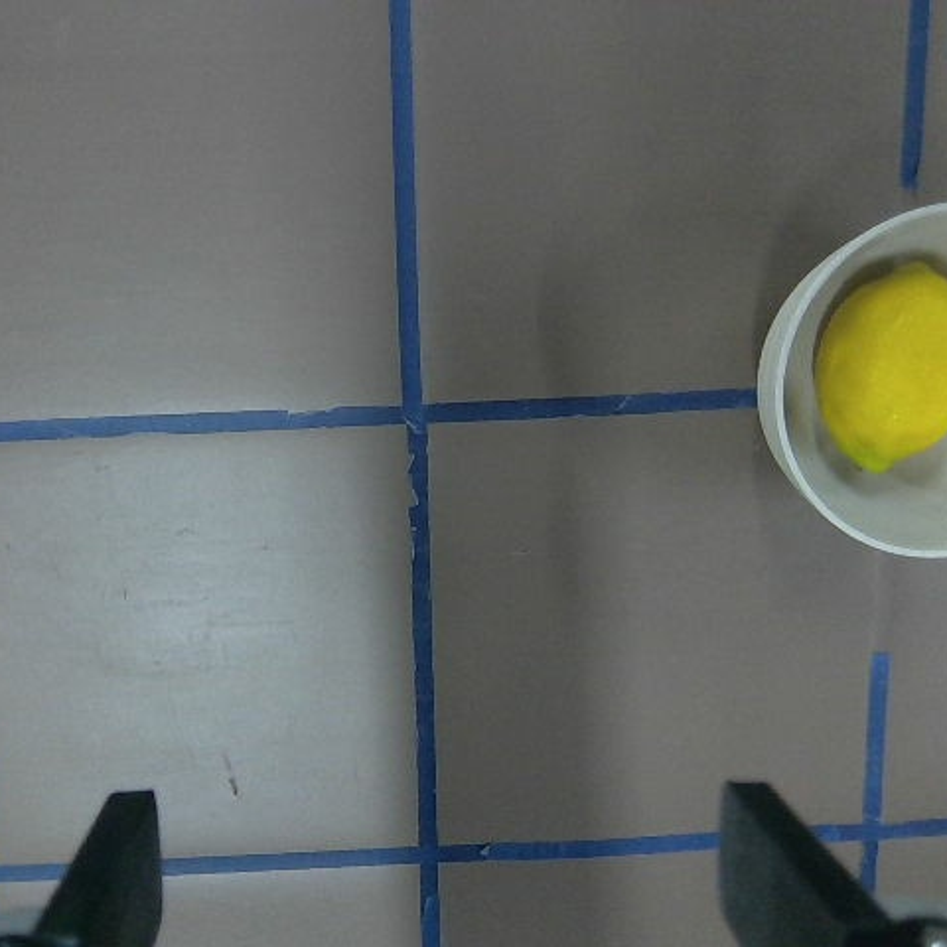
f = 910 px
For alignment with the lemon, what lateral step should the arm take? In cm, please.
21.8 centimeters right

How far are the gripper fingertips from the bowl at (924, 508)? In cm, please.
about 37.1 centimeters

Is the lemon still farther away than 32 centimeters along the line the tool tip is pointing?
no

